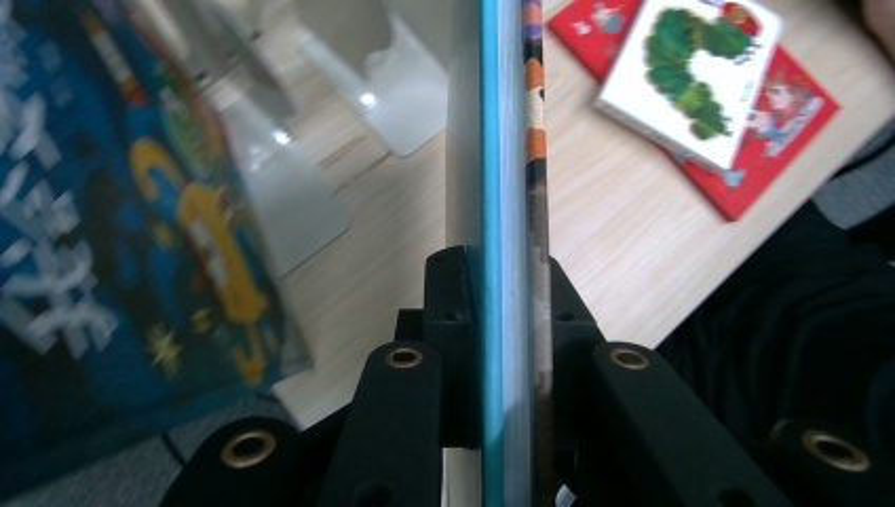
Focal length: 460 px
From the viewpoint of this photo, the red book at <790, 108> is 0.43 m away.
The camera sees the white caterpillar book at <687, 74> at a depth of 0.40 m.
